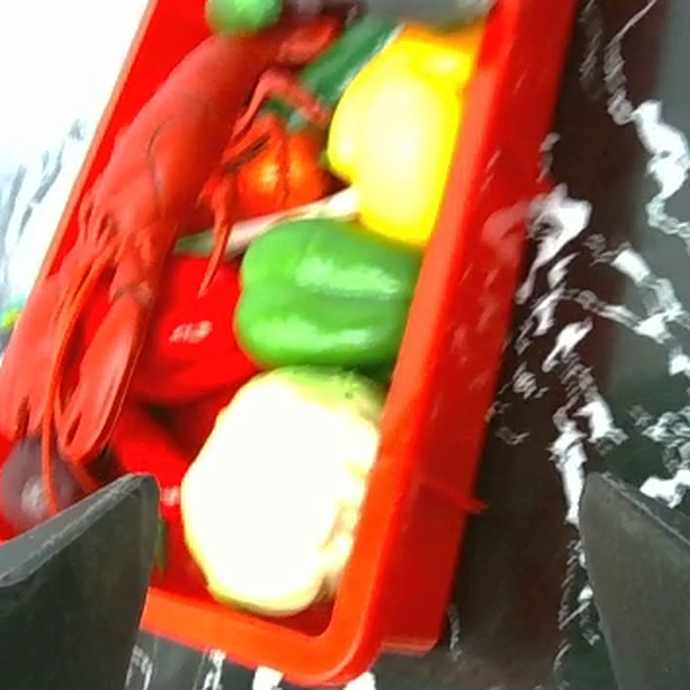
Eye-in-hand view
The food @ (275,482), relative to the gripper: left side or right side? Tell me briefly.
In this image, the food @ (275,482) sits on the gripper's left.
distance camera the food @ (275,482)
A rough figure will do. Tell me briefly.
The distance between the lens and the food @ (275,482) is 26 cm.
Tell me the sideways offset of the lobster @ (176,160) relative to the end effector. A rough figure will do. Tell me briefly.
Laterally, the lobster @ (176,160) lies away from the gripper tips by 10 cm to the left.
